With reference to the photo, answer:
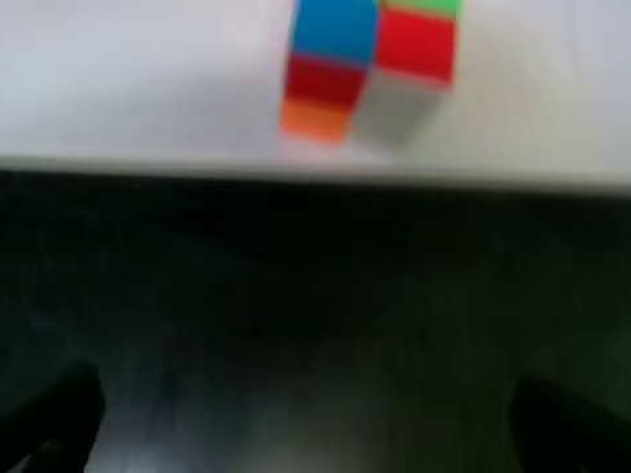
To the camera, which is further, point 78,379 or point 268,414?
point 268,414

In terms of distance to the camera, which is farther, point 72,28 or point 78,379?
point 72,28

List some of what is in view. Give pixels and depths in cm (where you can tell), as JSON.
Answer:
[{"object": "colourful puzzle cube", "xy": [368, 59]}, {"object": "dark counter", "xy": [281, 289], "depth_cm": 25.2}, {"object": "white shelf", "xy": [86, 91], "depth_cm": 18.6}]

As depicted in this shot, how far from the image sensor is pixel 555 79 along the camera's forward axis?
21.8cm

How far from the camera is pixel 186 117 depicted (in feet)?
0.619

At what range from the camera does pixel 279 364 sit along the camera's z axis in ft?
0.797

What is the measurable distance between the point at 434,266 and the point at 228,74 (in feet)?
0.520

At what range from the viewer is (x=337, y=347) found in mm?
245

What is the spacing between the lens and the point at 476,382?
0.248 m

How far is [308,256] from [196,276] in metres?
0.066

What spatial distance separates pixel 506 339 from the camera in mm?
254

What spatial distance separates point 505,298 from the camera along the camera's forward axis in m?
0.259

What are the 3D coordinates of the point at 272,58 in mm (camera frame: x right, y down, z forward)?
(-20, -83, 201)

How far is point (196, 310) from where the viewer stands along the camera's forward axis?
0.245 meters

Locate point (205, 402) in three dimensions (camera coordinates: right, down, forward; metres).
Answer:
(-0.059, 0.090, 0.229)

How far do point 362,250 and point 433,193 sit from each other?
5.7cm

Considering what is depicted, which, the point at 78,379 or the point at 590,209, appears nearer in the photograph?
the point at 78,379

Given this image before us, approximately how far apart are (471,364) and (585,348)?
0.072m
